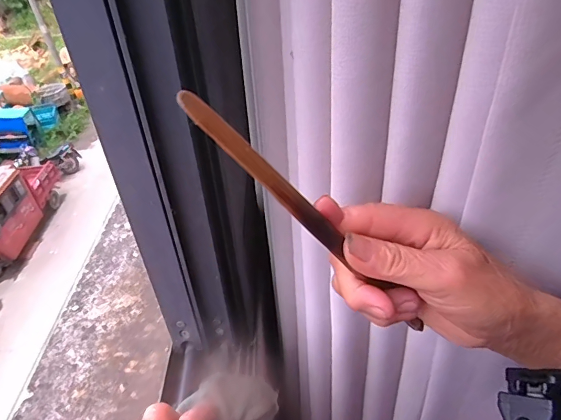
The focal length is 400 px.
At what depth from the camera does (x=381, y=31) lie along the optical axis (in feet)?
0.60

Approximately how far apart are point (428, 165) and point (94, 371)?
34.3 centimetres

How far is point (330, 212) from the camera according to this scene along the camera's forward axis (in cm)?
20.1

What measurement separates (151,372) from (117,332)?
2.53 inches

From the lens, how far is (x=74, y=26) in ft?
0.65

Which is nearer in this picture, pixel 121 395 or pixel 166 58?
pixel 166 58

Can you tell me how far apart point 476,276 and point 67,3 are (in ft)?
0.80

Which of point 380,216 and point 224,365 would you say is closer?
point 380,216

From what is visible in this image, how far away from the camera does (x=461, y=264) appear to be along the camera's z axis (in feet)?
0.68

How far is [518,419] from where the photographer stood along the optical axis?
0.25 m

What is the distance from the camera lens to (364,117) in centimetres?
21.6

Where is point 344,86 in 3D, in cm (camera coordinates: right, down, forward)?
(3.2, -6.2, 20.5)

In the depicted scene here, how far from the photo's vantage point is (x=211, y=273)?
304 mm

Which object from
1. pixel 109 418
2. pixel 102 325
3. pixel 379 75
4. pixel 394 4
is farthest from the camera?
pixel 102 325

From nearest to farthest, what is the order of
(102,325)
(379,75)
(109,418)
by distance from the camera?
(379,75) → (109,418) → (102,325)

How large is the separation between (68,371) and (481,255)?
367 mm

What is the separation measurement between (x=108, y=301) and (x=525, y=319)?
38.9 cm

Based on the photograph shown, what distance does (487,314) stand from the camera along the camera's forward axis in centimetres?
21.3

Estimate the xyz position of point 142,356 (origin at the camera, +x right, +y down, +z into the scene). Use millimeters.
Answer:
(-130, 139, 382)

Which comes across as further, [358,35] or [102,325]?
[102,325]

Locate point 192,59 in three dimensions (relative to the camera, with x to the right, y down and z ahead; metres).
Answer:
(-0.047, -0.081, 0.218)

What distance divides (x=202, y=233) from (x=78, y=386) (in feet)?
0.69

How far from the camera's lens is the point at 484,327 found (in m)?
0.22
